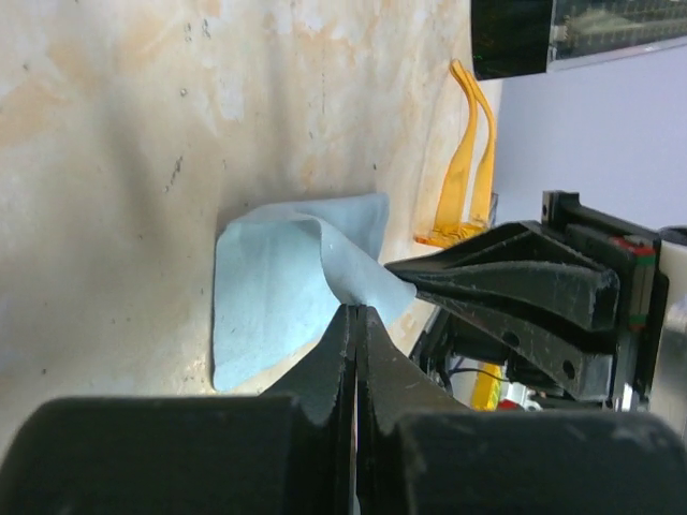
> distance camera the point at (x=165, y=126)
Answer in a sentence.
The range from the camera to the point at (x=165, y=126) is 120 mm.
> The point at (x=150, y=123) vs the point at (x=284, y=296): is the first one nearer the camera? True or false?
True
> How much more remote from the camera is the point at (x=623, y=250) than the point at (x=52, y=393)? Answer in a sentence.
The depth of the point at (x=623, y=250) exceeds that of the point at (x=52, y=393) by 61 mm.
